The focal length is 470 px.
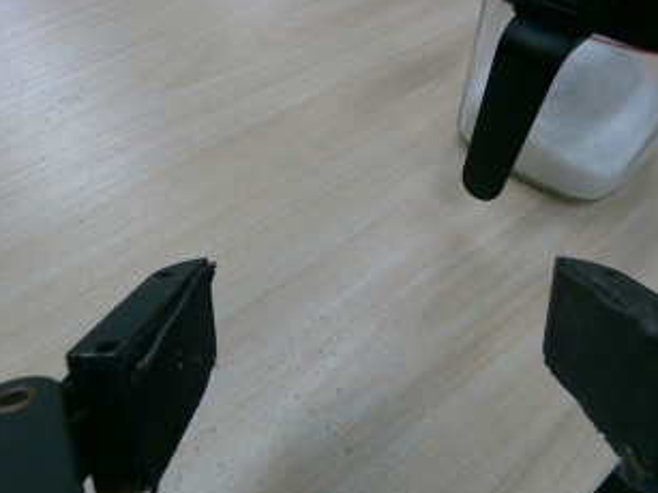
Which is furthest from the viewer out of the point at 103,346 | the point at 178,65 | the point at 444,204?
the point at 178,65

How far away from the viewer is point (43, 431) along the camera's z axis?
0.188 ft

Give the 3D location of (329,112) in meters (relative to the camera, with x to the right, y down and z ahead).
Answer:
(0.000, -0.064, 0.225)

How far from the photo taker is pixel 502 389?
14.0 cm

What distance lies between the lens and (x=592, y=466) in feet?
0.414

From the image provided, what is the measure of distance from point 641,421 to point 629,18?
109 millimetres

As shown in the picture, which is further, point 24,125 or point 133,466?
point 24,125

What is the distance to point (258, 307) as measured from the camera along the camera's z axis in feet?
0.528

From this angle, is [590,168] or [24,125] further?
[24,125]

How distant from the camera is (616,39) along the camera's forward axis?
12.9cm

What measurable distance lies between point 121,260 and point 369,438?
110mm

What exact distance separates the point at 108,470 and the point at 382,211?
137 millimetres

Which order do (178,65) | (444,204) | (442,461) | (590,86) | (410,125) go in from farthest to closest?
(178,65), (410,125), (444,204), (590,86), (442,461)

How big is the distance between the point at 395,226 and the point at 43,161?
15.7 centimetres

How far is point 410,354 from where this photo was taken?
0.486 feet

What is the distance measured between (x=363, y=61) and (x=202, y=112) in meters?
0.090

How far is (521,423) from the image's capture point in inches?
5.26

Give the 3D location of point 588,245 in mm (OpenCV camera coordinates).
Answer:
(98, 0, 172)

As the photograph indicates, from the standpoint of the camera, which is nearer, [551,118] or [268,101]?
[551,118]

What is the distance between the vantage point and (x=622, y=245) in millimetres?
171

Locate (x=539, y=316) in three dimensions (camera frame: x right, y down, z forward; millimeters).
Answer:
(71, 24, 155)

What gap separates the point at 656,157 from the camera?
19.9cm

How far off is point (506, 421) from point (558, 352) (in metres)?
0.052
